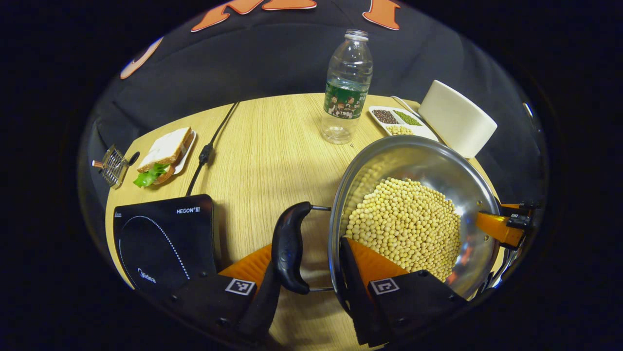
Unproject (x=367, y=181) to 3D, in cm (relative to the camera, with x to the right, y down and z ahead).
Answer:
(6.6, 0.2, 17.2)

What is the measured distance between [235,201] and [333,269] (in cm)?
14.7

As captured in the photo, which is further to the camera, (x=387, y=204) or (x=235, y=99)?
(x=235, y=99)

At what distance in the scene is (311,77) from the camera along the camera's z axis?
36.6 centimetres

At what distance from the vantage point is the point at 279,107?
0.321 meters

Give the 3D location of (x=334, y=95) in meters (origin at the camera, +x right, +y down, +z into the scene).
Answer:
(0.035, -0.137, 0.192)

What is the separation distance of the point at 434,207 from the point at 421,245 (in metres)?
0.075

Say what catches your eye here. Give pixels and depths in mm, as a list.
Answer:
- table (263, 146): 240 mm
- pot (418, 161): 180 mm

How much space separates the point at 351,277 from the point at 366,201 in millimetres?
116

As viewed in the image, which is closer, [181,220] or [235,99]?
[181,220]

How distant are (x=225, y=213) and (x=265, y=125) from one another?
0.651 feet

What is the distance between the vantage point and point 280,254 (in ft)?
0.319

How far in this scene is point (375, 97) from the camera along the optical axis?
0.410 m

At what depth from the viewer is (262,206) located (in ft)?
0.590

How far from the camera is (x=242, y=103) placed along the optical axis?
13.59 inches

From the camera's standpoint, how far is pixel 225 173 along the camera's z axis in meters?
0.205

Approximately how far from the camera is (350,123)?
0.730 ft
